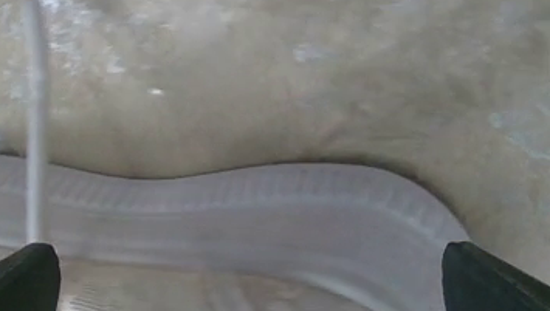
> How long would a straight line from the spot at 236,76 to the spot at 355,104 be? Measure in m.
0.036
> How far is the spot at 236,76 from me, looking through this camera? Measure in m.
0.197
> Who is nearer to the camera, the spot at 144,200 or the spot at 518,20?
spot at 518,20
> The spot at 144,200 from the spot at 460,187, distance? Measure in m.
0.098
> From the camera, how far is the spot at 55,82? Measure in m.
0.221
> How far is the spot at 460,187 from where the picture was taken? Measure in m.
0.196
> What's the camera depth reading for the spot at 355,104? Measure in m.
0.190
> how far the spot at 55,82 from the spot at 65,271
Measure in m.
0.065
